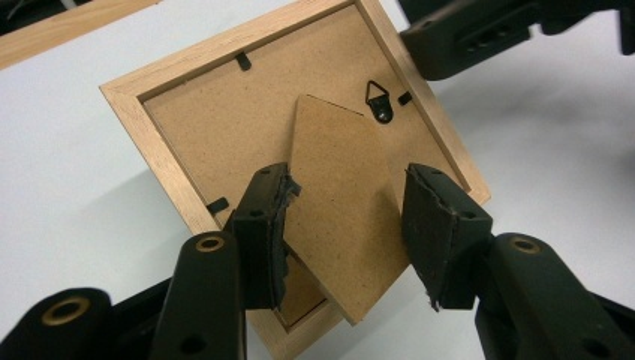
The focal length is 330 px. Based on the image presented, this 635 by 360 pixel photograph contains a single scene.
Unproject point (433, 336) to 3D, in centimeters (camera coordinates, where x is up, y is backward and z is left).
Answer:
(-6.9, -14.2, -5.1)

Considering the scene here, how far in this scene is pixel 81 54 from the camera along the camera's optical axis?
263 mm

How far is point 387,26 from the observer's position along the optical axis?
151 millimetres

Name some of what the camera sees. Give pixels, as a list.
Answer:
- metal hanger [379, 101]

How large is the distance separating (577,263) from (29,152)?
324mm

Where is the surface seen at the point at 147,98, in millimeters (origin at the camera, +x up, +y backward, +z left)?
(26, -103, 54)

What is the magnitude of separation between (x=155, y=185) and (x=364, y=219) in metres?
0.145

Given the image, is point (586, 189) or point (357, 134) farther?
point (586, 189)

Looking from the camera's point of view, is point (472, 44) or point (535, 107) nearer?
point (472, 44)

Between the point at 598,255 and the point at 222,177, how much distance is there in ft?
0.593

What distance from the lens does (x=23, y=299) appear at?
159mm

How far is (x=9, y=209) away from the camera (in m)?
0.187

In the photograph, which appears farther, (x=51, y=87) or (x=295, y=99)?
(x=51, y=87)

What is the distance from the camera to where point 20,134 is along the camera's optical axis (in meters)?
0.219

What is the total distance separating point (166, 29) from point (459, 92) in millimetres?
242

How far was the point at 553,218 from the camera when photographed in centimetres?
17.0

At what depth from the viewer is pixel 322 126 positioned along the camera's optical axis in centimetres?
11.5

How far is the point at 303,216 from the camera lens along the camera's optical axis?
0.091 meters
